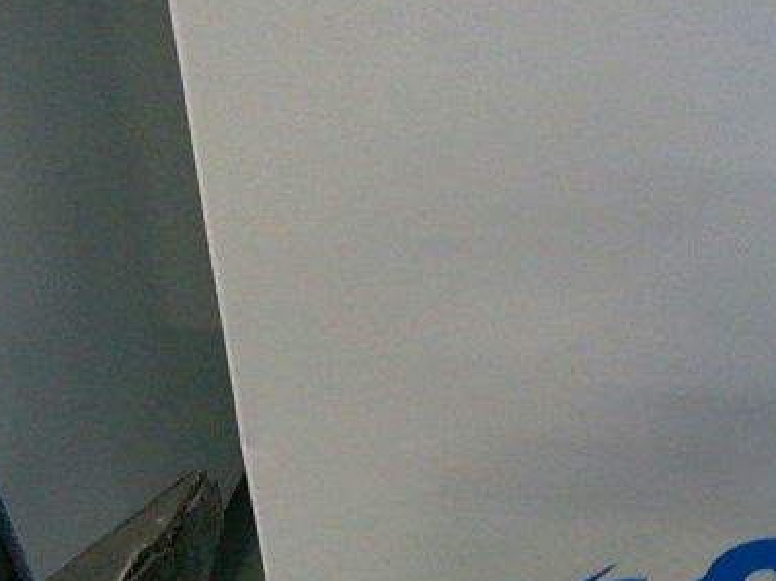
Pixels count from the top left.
How far ahead of your fingertips is the fridge at pixel (674, 208), counting only the way the gripper faces? Answer: around 12.8 cm
If the jaws kept going straight ahead, would they pass within 2.1 cm of the fridge at pixel (674, 208)? Reply YES or NO. Answer: NO
